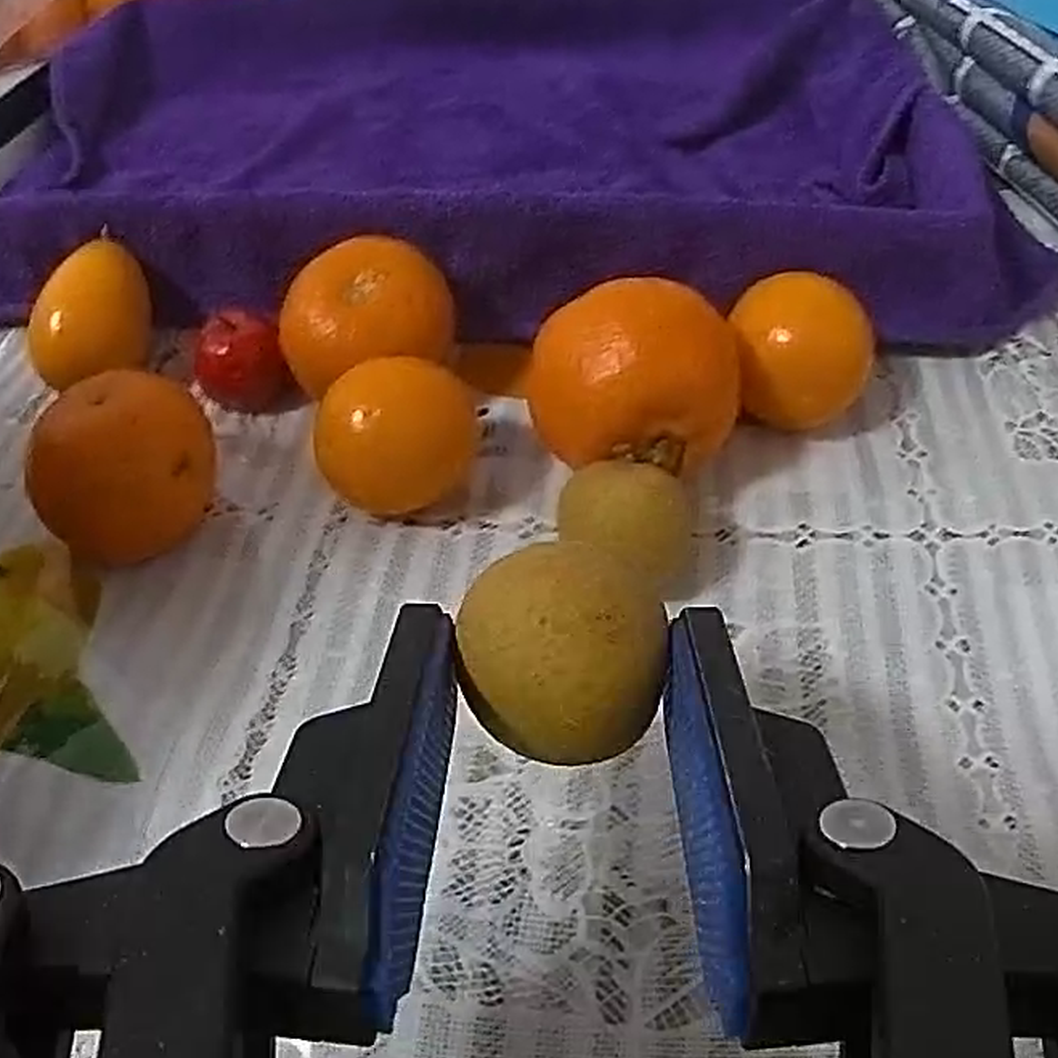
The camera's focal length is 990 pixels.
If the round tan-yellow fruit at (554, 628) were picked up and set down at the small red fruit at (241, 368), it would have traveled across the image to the left.
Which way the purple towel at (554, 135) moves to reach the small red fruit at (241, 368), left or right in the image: left.
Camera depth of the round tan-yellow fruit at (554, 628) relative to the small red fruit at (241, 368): closer.
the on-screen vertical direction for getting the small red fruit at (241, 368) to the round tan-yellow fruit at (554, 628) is down
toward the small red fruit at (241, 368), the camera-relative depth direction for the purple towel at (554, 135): closer
